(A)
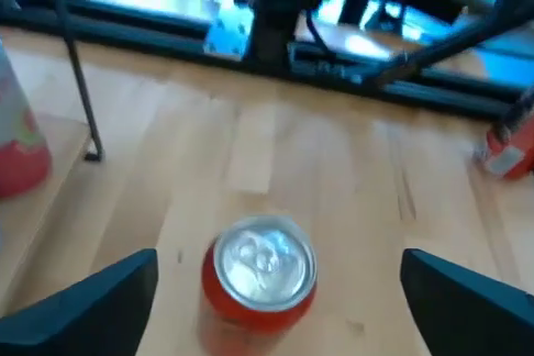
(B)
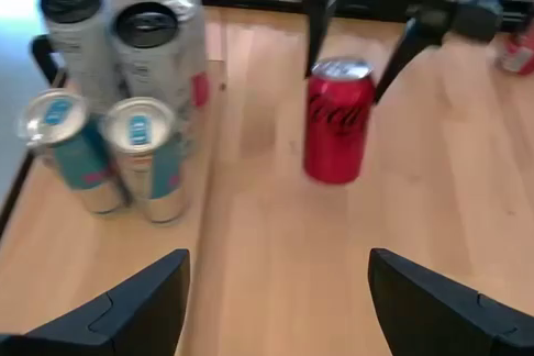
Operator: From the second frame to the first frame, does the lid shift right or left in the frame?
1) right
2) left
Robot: 1) right
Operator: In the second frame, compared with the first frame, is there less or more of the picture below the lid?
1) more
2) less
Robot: 1) more
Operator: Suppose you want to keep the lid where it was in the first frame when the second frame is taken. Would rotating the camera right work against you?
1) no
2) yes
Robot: 2) yes
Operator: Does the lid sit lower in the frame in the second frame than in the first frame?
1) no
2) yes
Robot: 1) no
